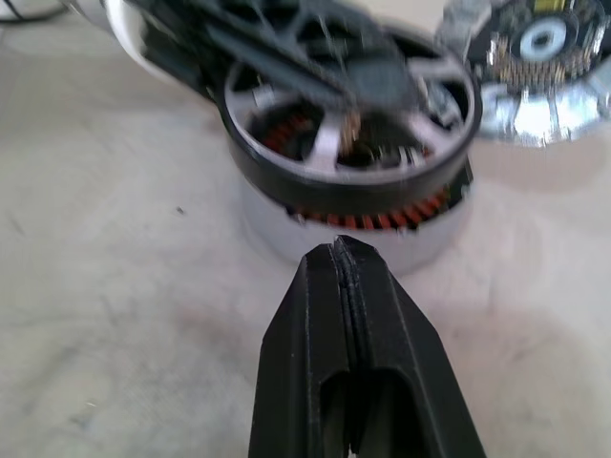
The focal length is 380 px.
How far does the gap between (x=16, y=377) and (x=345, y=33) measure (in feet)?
0.462

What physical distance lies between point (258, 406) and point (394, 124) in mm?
85

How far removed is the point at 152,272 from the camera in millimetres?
141

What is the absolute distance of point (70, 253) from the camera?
5.71 inches

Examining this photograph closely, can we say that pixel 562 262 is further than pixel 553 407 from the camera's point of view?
Yes

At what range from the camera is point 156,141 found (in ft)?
0.633

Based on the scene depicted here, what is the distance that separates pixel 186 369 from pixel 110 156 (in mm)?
119

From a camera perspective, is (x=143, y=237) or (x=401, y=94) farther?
(x=143, y=237)

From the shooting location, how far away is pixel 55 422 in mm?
106

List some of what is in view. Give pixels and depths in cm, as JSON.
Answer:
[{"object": "motor housing", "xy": [354, 215], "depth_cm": 11.4}]

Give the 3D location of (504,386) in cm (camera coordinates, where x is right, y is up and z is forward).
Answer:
(6.4, -5.0, 11.7)

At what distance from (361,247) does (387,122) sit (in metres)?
0.042

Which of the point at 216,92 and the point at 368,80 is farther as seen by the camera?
the point at 216,92

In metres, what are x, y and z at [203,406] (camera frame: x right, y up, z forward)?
(-0.028, -0.053, 0.110)

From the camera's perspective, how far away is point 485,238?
159mm

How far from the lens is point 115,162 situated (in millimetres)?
181

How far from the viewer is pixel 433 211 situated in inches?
5.06

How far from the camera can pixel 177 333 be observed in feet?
0.410
